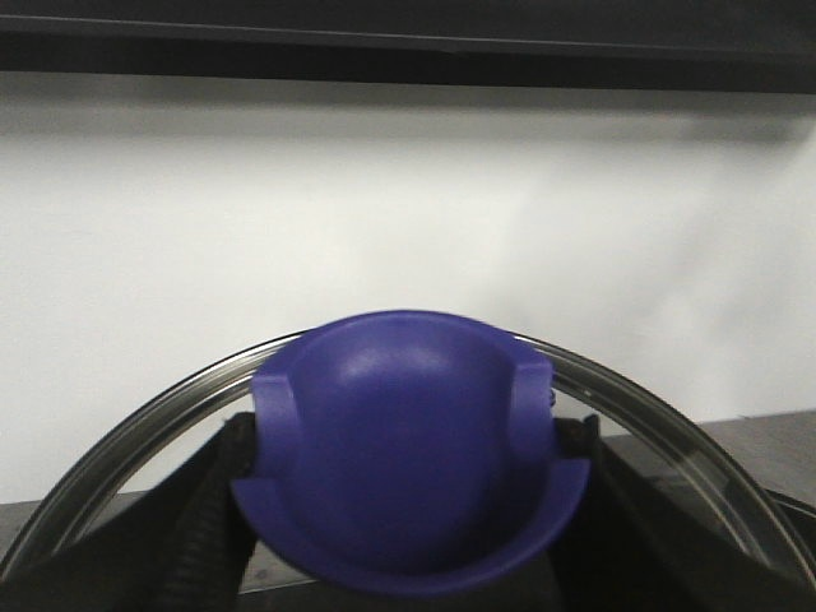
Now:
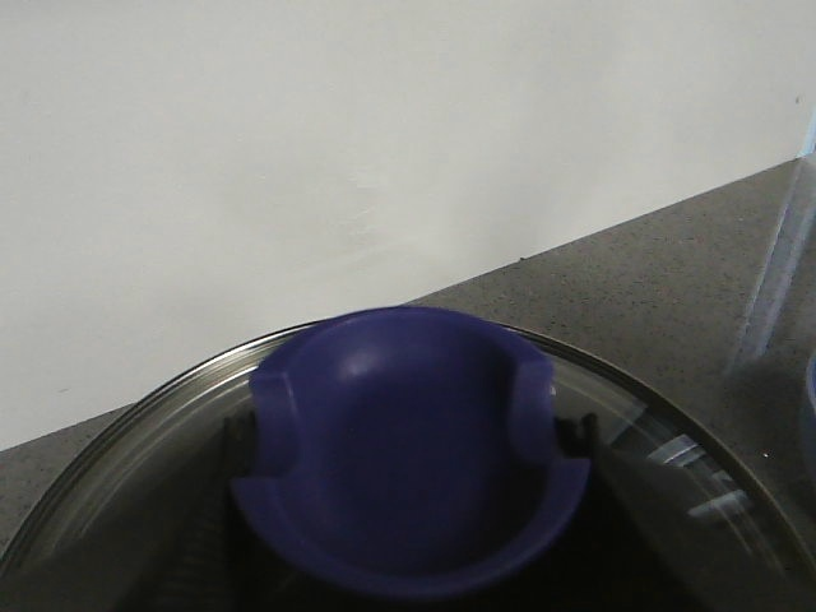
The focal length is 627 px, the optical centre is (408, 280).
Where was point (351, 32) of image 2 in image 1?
[660, 236]
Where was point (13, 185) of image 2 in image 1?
[420, 303]
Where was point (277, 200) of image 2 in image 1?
[569, 342]
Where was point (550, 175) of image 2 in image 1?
[786, 363]
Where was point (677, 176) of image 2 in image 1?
out of view
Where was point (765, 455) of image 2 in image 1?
out of view
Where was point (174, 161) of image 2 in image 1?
[515, 303]
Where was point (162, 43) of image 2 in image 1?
[537, 230]
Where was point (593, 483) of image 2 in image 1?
on the gripper
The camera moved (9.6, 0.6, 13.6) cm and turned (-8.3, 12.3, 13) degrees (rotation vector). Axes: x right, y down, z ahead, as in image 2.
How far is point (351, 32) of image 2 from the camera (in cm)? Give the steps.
Match in image 1: (660, 236)
Lens distortion: small
With the camera's turn undone = (660, 236) rotated by (8.3, -12.3, -13) degrees = (494, 109)
Shift in x = 494 - 351 = 143 px
Pixels from centre = 494 - 408 = 86 px
Depth = (focal length × move right - pixels from centre × move ahead) / shift = (627 × 9.6 - 86 × 13.6) / 143 = (6019.2 - 1169.6) / 143 = 4849.6 / 143 = 33.9 cm
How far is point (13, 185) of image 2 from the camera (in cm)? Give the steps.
Match in image 1: (420, 303)
Lens distortion: small
With the camera's turn undone = (420, 303) rotated by (8.3, -12.3, -13) degrees = (279, 224)
Shift in x = 279 - 13 = 266 px
Pixels from centre = 279 - 408 = -129 px
Depth = (focal length × move right - pixels from centre × move ahead) / shift = (627 × 9.6 - (-129) × 13.6) / 266 = (6019.2 - (-1754.4)) / 266 = 7773.6 / 266 = 29.2 cm
